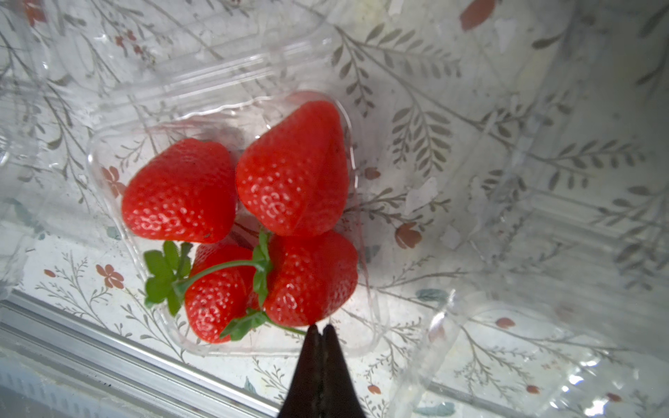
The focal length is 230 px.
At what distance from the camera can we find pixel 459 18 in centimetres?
7.9

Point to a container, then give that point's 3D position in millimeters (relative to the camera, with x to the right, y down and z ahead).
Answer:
[101,145], at (-112, -28, 117)

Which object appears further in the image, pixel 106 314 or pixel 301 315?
pixel 106 314

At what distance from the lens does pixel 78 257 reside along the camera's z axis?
148 millimetres

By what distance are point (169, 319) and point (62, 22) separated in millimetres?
154

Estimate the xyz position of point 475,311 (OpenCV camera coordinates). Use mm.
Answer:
(76, 50, 117)

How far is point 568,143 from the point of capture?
87 mm

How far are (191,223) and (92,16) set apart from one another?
92 millimetres

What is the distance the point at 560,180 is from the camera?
0.299 feet

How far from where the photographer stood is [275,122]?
0.100m

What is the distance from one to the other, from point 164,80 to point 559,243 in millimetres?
181

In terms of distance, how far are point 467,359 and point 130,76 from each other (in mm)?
212

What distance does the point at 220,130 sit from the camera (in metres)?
0.105

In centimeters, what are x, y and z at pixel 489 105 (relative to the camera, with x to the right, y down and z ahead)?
(6.1, -3.4, 8.6)

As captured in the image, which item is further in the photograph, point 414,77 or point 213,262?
point 213,262

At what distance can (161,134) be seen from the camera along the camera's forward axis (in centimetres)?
11.0

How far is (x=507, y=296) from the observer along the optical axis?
111 millimetres
